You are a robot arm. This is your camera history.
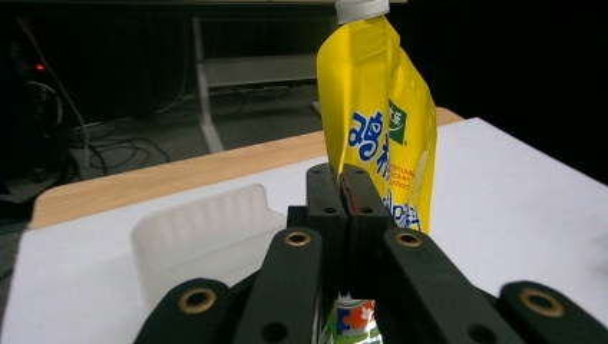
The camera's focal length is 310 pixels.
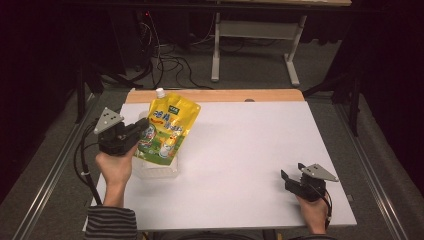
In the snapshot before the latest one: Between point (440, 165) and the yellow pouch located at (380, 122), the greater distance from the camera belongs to point (440, 165).
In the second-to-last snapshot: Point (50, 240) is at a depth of 342 mm.
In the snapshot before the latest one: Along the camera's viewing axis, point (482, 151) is 559 mm out.
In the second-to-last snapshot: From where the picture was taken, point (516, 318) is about 54 mm away.
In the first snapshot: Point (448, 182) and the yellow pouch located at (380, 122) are 405 mm apart.
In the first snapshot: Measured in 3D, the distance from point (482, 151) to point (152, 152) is 1464 mm.
